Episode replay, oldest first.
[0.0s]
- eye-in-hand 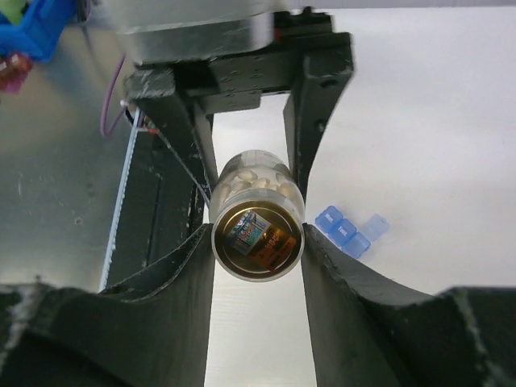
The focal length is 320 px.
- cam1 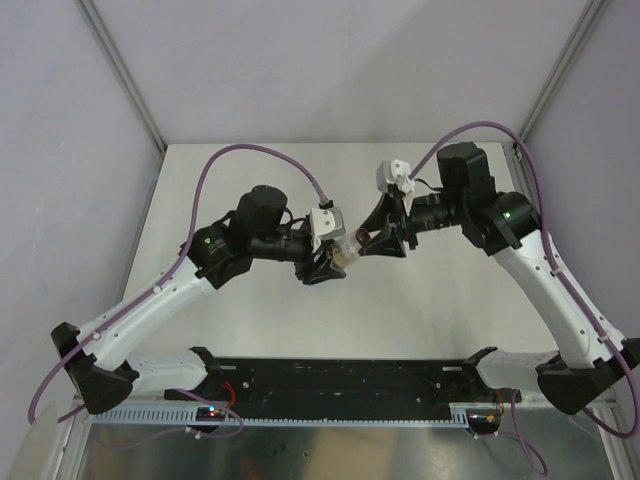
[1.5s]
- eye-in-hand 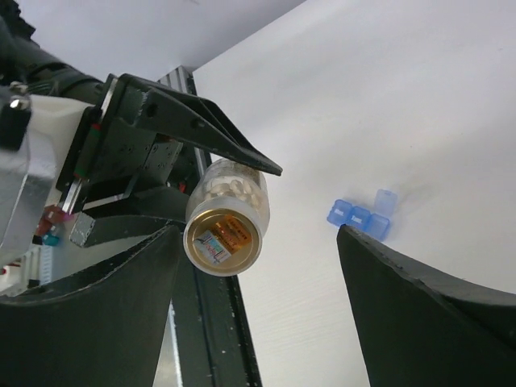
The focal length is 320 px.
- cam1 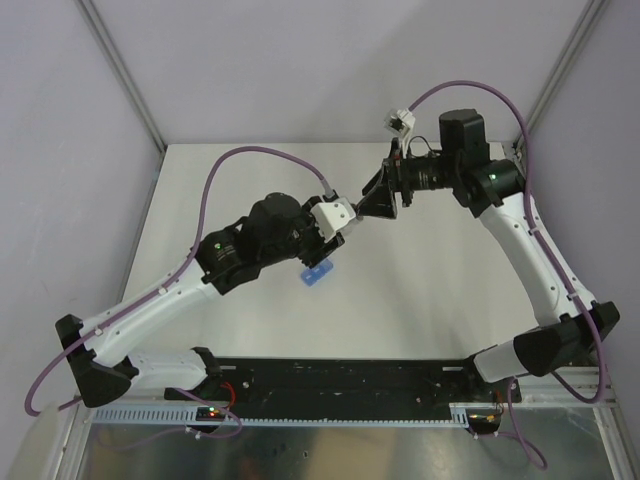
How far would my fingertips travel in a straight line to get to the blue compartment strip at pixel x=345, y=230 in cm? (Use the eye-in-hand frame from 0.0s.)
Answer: It measures 36 cm.
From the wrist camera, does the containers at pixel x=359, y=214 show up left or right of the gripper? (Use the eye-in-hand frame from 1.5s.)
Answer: That's right.
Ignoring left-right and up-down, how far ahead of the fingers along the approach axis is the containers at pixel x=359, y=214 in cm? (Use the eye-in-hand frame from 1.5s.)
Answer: Approx. 19 cm.
